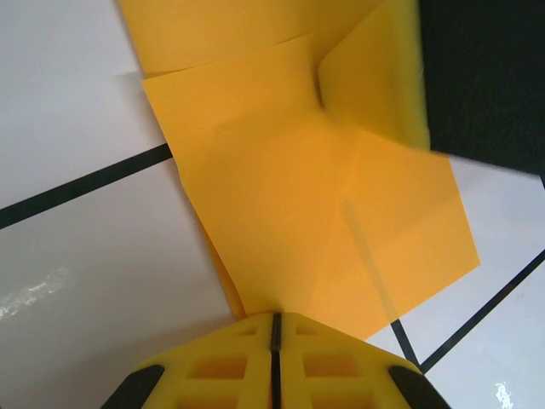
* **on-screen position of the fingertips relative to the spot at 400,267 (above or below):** Below
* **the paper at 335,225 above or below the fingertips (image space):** Above
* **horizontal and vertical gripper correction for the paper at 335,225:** Right 19mm / up 20mm
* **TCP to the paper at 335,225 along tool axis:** 23mm
